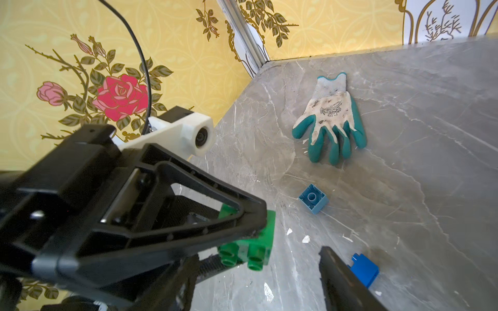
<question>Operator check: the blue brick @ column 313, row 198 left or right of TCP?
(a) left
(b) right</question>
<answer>b</answer>
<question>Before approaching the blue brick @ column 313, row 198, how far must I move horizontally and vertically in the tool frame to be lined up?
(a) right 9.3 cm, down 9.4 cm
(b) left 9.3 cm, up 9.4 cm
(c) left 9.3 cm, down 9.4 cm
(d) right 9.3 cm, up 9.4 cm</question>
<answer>a</answer>
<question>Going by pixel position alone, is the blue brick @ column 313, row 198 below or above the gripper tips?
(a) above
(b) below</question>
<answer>a</answer>
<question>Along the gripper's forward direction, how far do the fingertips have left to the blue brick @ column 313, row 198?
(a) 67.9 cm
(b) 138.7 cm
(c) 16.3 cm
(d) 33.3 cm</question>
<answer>c</answer>
